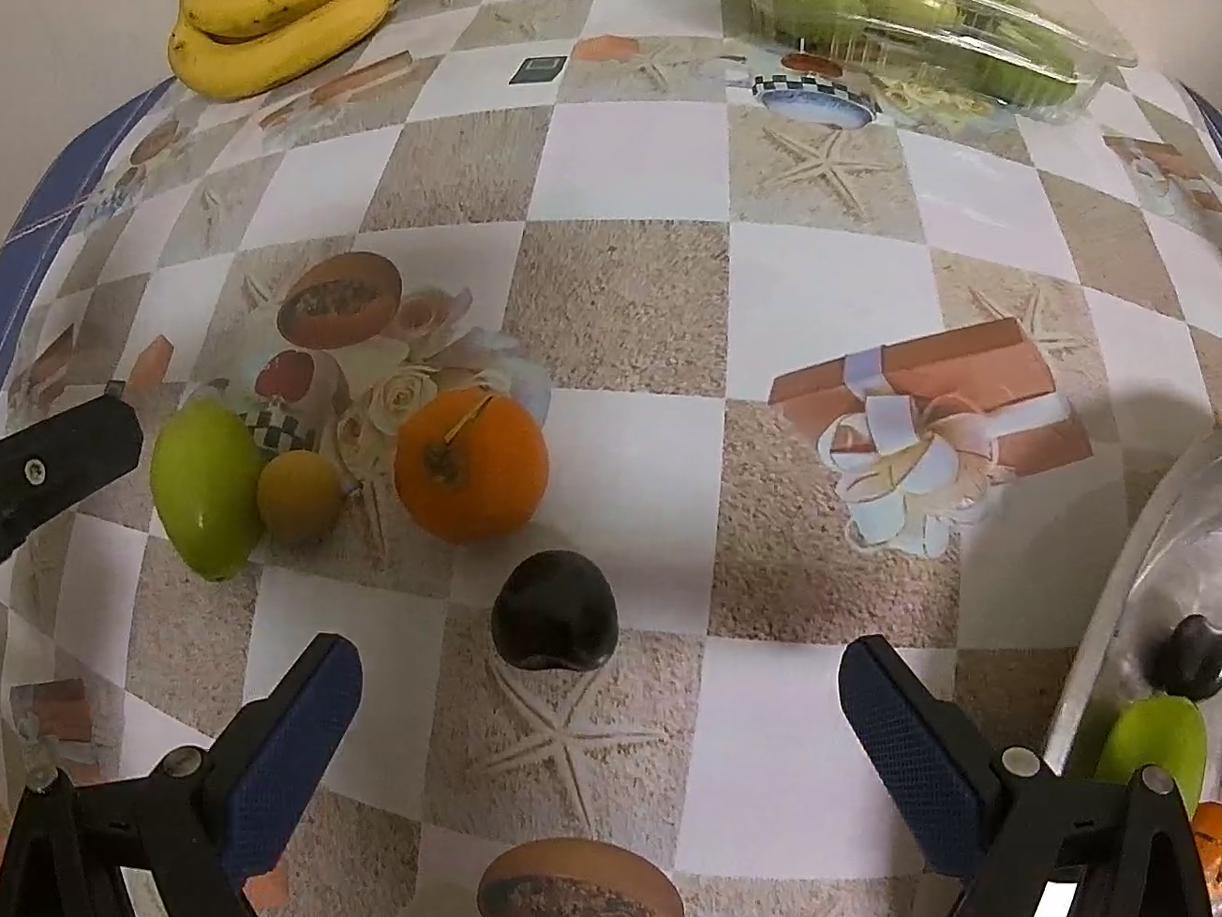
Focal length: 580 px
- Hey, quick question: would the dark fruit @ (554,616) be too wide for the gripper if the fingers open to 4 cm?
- no
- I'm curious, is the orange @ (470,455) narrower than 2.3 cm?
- no
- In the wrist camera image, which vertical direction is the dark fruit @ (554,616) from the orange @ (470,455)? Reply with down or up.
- down
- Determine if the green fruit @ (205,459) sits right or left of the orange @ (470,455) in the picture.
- left
